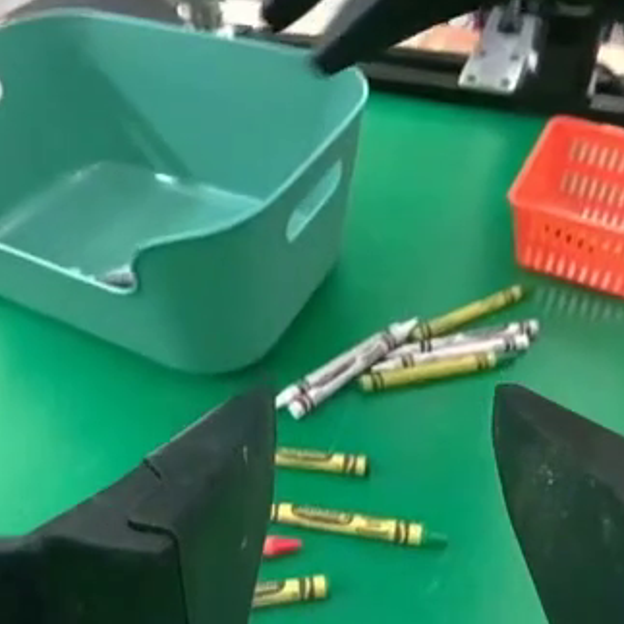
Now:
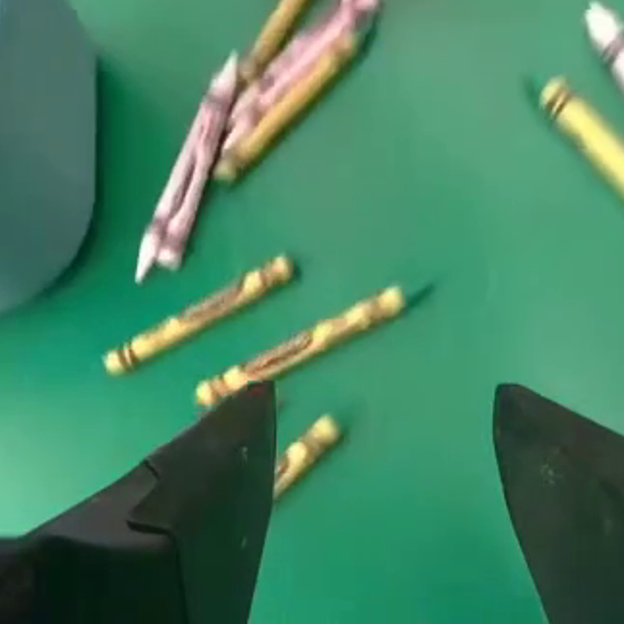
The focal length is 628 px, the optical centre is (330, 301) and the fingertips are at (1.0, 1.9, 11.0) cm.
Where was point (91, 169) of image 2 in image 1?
[288, 325]
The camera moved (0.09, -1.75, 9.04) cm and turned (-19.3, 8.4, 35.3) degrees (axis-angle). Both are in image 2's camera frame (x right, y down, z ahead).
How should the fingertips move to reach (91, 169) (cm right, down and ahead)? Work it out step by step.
In image 1: (288, 325)
Lens distortion: small
Without the rotation = (288, 325) rotated by (19.3, -8.4, -35.3) degrees = (153, 170)
Shift in x = 153 - 91 = 62 px
Pixels from centre = 153 - 330 = -177 px
Depth = (focal length × move right - pixels from centre × move ahead) / shift = (628 × 0.09 - (-177) × 9.04) / 62 = (56.52 - (-1600.08)) / 62 = 1656.6 / 62 = 26.7 cm
Right of the camera = (x - centre x) × depth / focal length = (91 - 330) × 26.7 / 628 = -10.2 cm
Down from the camera = (y - centre y) × depth / focal length = (169 - 301) × 26.7 / 628 = -5.6 cm
From the fingertips = (right, down, depth) - fingertips = (-10.2, -5.6, 26.7) - (1.0, 1.9, 11.0) = (-11.2, -7.5, 15.7) cm
Between the fingers? no
